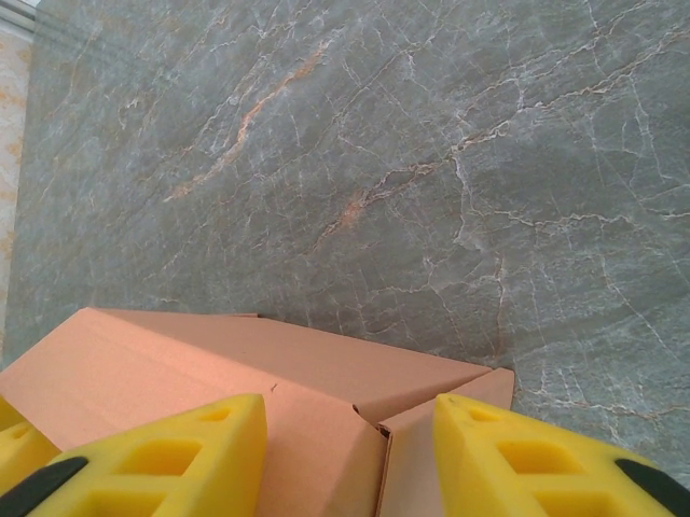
1. Does the box at (215, 367) sit beyond the 6 cm mark from the camera?
Yes
2. Does the point at (267, 175) sit beyond the 10 cm mark from the camera?
Yes
3. Does the point at (477, 73) sit beyond the 10 cm mark from the camera?
Yes
4. Does the point at (86, 247) sit beyond the 90 cm mark from the camera?
No
5. Does the point at (229, 387) sit beyond the 20 cm mark from the camera?
No
